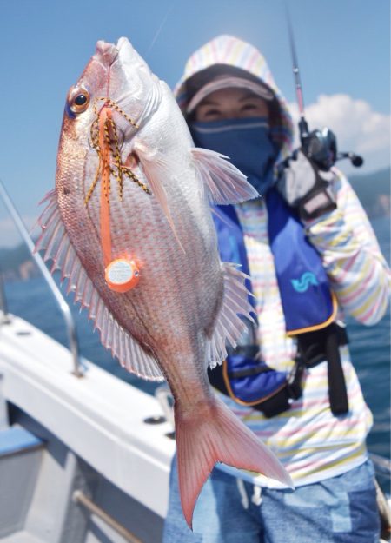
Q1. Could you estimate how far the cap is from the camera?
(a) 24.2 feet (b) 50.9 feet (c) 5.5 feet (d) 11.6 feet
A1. (c)

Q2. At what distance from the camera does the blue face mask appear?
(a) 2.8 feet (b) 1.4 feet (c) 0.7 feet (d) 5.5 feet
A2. (d)

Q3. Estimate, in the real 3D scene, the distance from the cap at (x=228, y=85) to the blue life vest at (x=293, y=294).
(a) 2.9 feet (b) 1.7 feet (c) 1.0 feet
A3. (b)

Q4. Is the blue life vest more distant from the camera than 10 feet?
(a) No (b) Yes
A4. (a)

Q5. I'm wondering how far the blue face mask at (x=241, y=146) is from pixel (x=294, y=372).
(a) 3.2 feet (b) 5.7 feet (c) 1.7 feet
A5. (c)

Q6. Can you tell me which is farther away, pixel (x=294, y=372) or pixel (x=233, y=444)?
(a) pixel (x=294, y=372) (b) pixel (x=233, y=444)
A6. (a)

